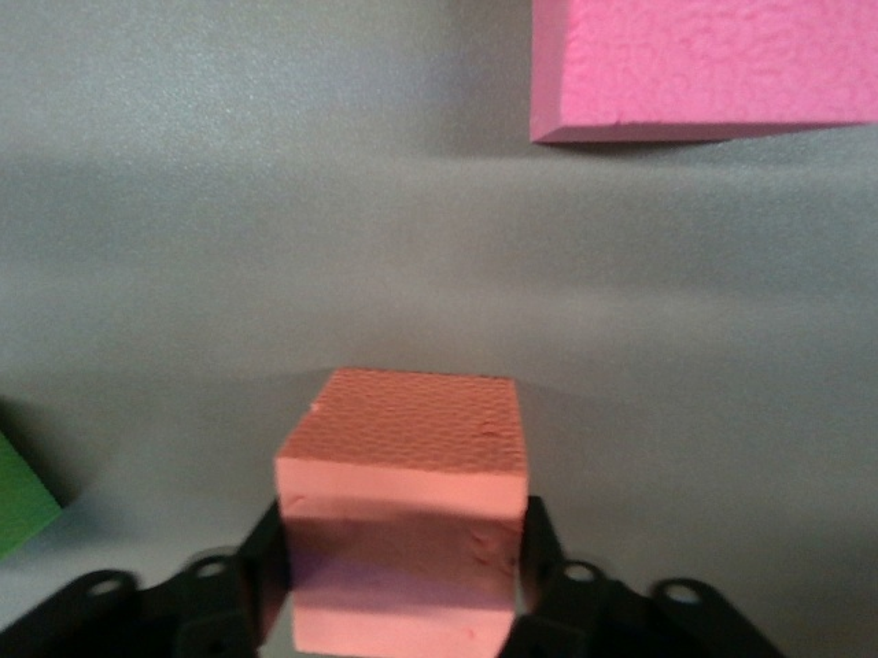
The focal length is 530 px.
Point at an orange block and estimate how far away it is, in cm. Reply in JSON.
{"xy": [401, 473], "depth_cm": 12.4}
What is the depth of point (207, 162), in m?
0.163
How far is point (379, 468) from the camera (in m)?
0.124
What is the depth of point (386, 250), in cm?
16.8
